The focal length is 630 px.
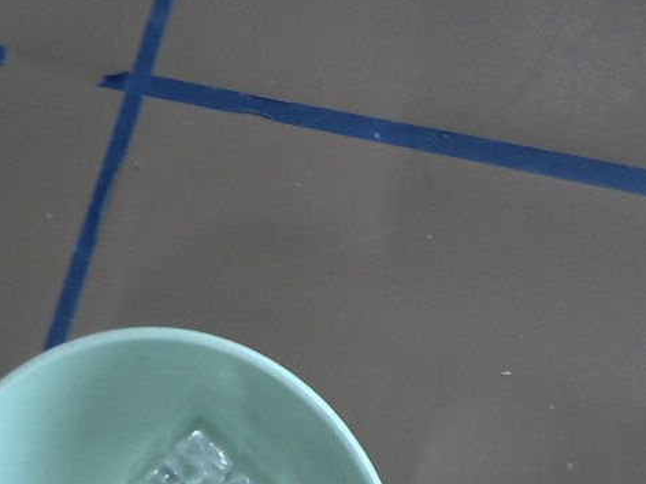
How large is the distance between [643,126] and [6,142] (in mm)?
276

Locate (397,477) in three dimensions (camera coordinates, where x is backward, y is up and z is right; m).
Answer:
(-0.237, -0.090, 0.028)

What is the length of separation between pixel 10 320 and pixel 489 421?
0.689 feet

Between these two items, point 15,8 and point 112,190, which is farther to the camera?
point 15,8

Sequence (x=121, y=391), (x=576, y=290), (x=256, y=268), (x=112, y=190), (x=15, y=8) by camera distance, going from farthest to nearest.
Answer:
1. (x=15, y=8)
2. (x=112, y=190)
3. (x=256, y=268)
4. (x=576, y=290)
5. (x=121, y=391)

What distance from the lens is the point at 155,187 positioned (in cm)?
28.0

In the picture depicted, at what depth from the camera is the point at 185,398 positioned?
0.674ft

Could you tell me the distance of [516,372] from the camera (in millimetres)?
234

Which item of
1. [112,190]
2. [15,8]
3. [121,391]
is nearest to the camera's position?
[121,391]

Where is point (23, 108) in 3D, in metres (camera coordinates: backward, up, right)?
(-0.302, 0.062, -0.138)

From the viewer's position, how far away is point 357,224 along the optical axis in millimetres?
257

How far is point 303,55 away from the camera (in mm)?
274

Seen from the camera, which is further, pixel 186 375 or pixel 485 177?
pixel 485 177

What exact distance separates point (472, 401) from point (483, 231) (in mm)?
65

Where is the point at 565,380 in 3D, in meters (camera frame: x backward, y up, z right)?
(-0.230, -0.052, 0.090)

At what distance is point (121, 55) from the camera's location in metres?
0.29

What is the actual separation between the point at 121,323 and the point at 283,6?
0.15m

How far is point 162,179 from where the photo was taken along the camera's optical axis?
280 mm

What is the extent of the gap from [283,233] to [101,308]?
0.09m

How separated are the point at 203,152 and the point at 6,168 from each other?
96 mm

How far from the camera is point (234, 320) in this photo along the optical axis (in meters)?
0.26

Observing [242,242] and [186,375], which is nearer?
[186,375]

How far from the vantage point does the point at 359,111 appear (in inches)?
10.41
